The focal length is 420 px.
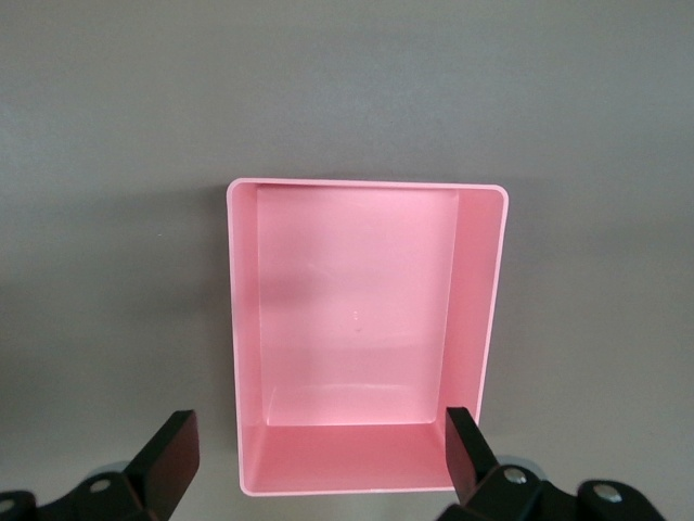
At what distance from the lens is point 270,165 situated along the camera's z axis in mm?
436

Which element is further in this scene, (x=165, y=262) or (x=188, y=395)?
(x=188, y=395)

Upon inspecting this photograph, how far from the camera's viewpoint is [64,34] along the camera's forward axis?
390 mm

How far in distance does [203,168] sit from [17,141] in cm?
18.0

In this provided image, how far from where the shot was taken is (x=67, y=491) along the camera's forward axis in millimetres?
519

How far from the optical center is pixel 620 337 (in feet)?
1.705

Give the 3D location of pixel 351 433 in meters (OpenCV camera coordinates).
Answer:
(0.003, 0.210, 0.513)

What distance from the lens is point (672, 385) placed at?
0.545 meters

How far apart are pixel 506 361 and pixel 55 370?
1.750ft

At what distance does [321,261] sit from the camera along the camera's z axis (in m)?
0.467

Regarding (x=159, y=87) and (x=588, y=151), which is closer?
(x=159, y=87)

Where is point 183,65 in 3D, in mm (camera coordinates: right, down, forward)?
(-161, -191, 405)

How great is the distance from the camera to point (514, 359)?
517 mm

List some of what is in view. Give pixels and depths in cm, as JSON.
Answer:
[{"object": "pink bin", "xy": [477, 305], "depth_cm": 41.9}]

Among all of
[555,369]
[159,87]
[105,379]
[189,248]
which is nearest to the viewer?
[159,87]

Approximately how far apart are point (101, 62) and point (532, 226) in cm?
47.7

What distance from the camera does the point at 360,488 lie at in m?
0.436

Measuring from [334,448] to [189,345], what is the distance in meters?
0.207
